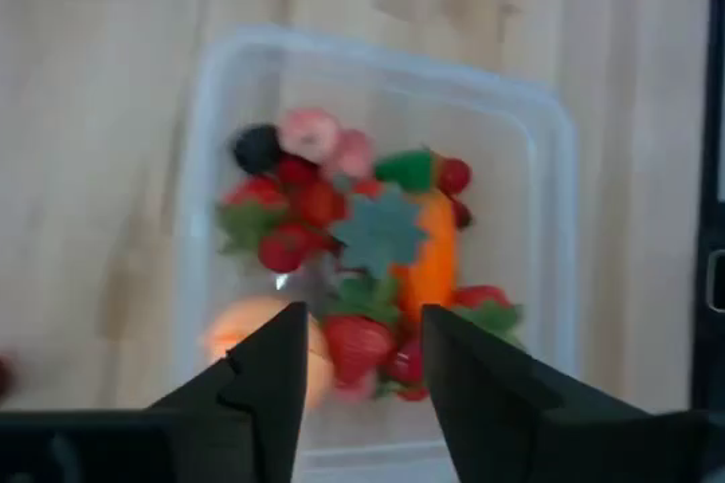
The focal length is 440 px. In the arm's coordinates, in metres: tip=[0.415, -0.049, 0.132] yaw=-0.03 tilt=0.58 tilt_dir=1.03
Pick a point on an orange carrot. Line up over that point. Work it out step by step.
Orange carrot: pixel (431, 269)
Spot straight below the gripper: (272, 318)
Error right in the picture ≈ 0.072 m
Error up in the picture ≈ 0.024 m
Picture right, in the arm's axes = (cos(yaw), sin(yaw)) = (cos(-0.03), sin(-0.03)) = (1.000, -0.030)
Picture up, in the arm's axes = (-sin(yaw), cos(yaw)) = (0.030, 1.000)
Move = error right * picture right + error up * picture up = 0.072 * (1.000, -0.030) + 0.024 * (0.030, 1.000) = (0.073, 0.022) m
Goal = tip + move = (0.415, -0.049) + (0.073, 0.022) = (0.488, -0.027) m
Length of the move = sqrt(0.073^2 + 0.022^2) = 0.076 m
Lined up to begin with (within 0.02 m)? 0.076 >= 0.02, so no
